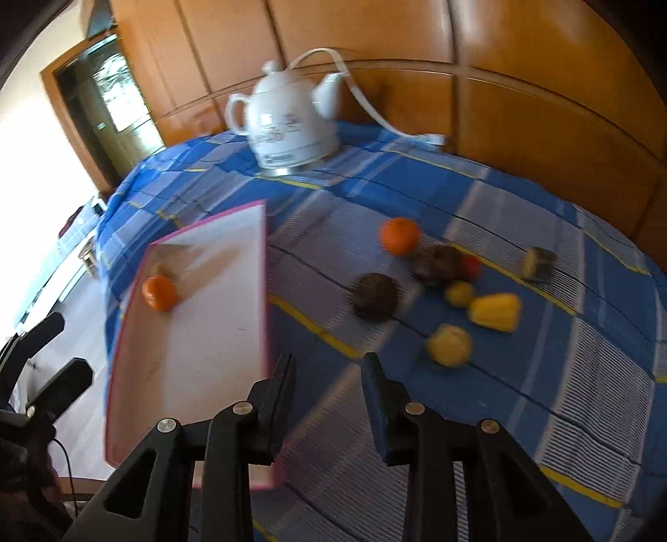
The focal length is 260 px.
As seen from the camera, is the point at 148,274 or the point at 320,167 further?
the point at 320,167

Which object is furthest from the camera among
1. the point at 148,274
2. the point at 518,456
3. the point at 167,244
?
the point at 167,244

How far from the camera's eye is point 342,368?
19.3cm

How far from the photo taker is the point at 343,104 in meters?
0.434

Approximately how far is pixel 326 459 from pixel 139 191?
2.902 ft

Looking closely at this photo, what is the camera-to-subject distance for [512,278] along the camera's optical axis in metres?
0.210

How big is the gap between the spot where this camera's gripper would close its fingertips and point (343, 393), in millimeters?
66

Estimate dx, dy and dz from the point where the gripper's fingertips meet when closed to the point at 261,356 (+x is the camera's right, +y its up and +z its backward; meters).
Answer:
(-0.049, -0.010, -0.046)

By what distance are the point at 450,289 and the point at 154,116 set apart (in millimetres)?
1644

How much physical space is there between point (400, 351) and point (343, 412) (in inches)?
2.58

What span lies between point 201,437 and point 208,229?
305 mm

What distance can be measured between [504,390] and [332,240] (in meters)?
0.223

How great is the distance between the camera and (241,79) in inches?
19.93

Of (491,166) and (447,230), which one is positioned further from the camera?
(491,166)

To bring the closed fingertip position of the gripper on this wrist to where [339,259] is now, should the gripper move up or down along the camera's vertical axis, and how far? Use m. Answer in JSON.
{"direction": "up", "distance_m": 0.068}

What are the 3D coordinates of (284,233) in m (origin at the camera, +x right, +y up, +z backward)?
(-0.052, 0.068, -0.294)

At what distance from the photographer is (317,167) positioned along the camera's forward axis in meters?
0.387

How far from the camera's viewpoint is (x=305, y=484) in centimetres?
14.2

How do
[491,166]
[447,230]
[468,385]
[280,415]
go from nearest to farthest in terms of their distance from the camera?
1. [280,415]
2. [468,385]
3. [447,230]
4. [491,166]

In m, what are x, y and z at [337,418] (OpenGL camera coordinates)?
(0.006, -0.092, -0.170)

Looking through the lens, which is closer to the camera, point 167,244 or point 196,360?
point 196,360

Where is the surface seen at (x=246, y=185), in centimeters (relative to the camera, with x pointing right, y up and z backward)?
(-14.1, 18.1, -39.9)

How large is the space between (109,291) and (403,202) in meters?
0.449

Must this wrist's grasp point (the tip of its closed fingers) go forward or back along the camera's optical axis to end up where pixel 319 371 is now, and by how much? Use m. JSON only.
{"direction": "forward", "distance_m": 0.065}

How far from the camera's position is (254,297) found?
24.5cm

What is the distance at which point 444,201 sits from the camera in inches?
11.23

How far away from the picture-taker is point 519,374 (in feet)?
0.523
